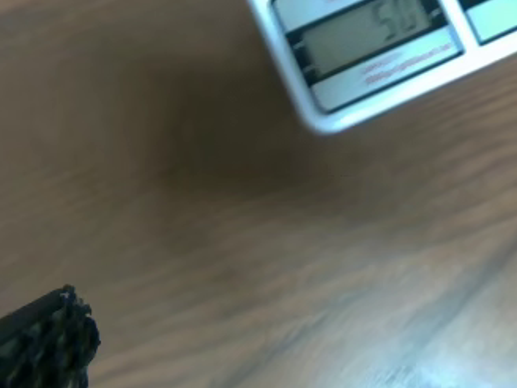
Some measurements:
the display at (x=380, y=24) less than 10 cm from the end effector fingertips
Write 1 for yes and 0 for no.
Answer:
0
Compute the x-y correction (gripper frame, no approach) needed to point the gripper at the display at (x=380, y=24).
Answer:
right: 2.6 cm and up: 2.3 cm
